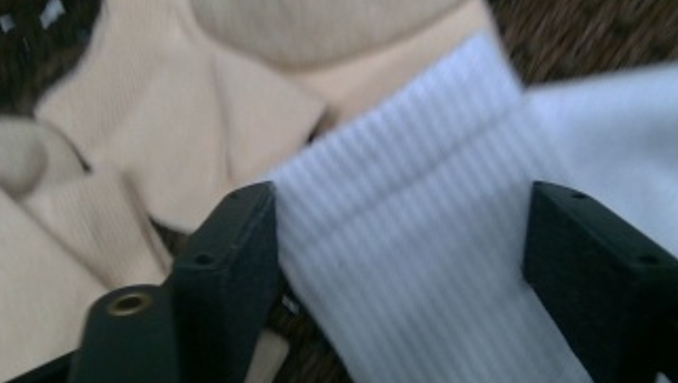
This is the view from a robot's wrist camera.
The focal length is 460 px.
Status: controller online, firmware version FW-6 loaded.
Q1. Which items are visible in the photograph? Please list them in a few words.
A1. Beige ribbed fabric, white ribbed fabric, dark gripper jaws, dark brown surface.

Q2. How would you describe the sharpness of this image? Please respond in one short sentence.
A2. The image is rather blurry, with little fine detail visible.

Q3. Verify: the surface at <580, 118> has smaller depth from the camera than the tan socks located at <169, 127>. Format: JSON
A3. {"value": true}

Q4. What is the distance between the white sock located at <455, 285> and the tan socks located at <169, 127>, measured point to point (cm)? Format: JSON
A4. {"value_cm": 8.5}

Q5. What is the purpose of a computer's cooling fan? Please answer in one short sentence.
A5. A cooling fan moves air to carry heat away from the computer's components.

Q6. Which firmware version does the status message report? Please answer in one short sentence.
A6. The reported firmware version is FW-6.

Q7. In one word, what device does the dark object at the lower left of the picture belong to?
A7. Gripper

